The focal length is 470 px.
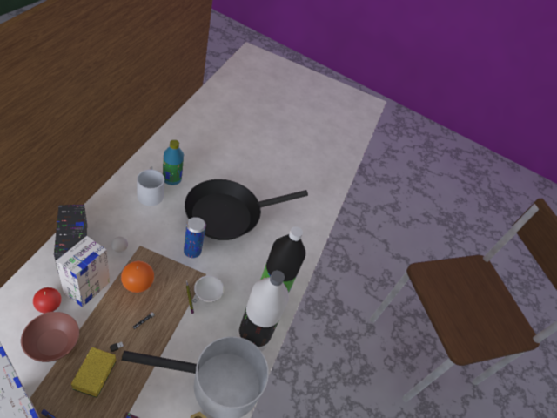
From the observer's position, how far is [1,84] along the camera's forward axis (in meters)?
1.175

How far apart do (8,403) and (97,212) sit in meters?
0.707

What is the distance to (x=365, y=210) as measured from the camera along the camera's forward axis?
9.020 ft

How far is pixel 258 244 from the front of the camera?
4.801 ft

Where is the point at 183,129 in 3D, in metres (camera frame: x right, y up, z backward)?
(-0.350, 0.292, -1.724)

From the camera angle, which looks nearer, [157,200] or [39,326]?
[39,326]

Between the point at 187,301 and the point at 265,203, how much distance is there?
0.413m

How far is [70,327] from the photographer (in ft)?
3.787

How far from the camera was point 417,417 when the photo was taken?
2.015 metres

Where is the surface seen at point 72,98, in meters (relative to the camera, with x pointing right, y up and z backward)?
(-0.646, 0.345, -1.475)

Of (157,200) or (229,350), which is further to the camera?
(157,200)

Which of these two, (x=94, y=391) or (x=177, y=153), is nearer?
(x=94, y=391)

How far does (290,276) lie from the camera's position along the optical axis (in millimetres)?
1195

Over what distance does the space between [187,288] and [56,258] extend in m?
0.345

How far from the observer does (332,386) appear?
2.023 m

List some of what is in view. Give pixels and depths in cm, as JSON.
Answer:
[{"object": "bowl", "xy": [209, 288], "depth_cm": 132.1}, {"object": "mug", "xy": [150, 181], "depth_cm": 149.5}, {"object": "can", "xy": [194, 237], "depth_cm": 129.6}]

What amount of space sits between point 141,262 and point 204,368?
32.2 centimetres

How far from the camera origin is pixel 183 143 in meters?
1.678
